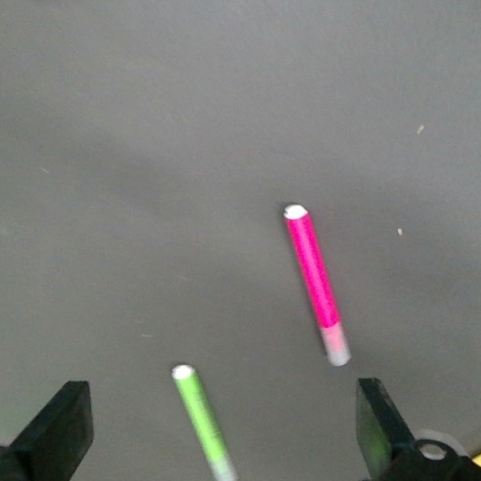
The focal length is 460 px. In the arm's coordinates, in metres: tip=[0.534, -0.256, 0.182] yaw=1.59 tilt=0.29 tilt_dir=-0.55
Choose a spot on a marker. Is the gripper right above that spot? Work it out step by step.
Marker: at (295, 214)
Where the gripper would land: (279, 240)
Gap right in the image ≈ 0.011 m
Gap up in the image ≈ 0.023 m
Image right, in the arm's axes = (cos(yaw), sin(yaw)) = (cos(1.59), sin(1.59)) = (-0.019, 1.000)
Image up, in the arm's axes = (-sin(yaw), cos(yaw)) = (-1.000, -0.019)
Move = gap right * image right + gap up * image up = 0.011 * (-0.019, 1.000) + 0.023 * (-1.000, -0.019) = (-0.023, 0.011) m
Target = tip + move = (0.534, -0.256) + (-0.023, 0.011) = (0.511, -0.245) m
Length of the move = sqrt((-0.023)^2 + 0.011^2) = 0.025 m
Lined up (within 0.02 m)? 0.025 >= 0.02, so no
